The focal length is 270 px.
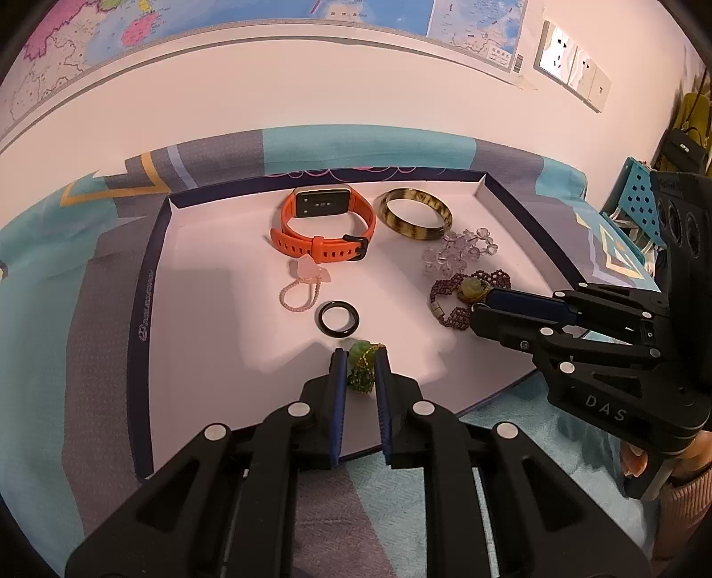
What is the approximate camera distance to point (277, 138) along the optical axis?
22.0 cm

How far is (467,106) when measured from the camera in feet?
0.863

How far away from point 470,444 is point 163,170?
11.51 inches

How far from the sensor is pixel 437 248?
0.199m

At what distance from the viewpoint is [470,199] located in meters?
0.258

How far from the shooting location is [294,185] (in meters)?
0.196

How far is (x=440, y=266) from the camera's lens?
0.183 meters

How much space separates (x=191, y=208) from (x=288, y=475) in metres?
0.194

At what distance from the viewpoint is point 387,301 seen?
163mm

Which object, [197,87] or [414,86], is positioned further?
[414,86]

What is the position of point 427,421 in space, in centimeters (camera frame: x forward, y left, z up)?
(7.1, -2.0, -3.9)

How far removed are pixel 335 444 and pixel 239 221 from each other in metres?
0.172

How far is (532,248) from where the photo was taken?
0.213 m

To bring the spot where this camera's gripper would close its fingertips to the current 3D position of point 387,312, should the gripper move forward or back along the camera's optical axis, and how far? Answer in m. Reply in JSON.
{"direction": "forward", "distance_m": 0.028}

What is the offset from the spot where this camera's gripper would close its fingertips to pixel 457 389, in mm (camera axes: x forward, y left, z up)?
(3, -54, -21)

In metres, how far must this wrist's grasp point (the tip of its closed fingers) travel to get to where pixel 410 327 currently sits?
0.041

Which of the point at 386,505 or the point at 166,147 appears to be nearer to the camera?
the point at 386,505

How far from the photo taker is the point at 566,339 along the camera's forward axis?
3.81 inches

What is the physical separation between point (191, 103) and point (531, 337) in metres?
0.312

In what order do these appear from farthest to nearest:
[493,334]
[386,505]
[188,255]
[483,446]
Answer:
1. [188,255]
2. [493,334]
3. [386,505]
4. [483,446]

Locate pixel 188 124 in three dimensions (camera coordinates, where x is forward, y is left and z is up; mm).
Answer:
(187, 158, 152)

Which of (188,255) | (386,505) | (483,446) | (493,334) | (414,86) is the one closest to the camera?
(483,446)

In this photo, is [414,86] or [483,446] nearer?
[483,446]

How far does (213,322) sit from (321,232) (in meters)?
0.098

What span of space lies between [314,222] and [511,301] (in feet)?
0.480

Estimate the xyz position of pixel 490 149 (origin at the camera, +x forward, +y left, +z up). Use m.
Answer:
(0.303, -0.178, 0.184)

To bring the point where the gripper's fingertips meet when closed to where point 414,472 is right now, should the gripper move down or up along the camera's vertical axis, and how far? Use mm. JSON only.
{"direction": "down", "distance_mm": 53}
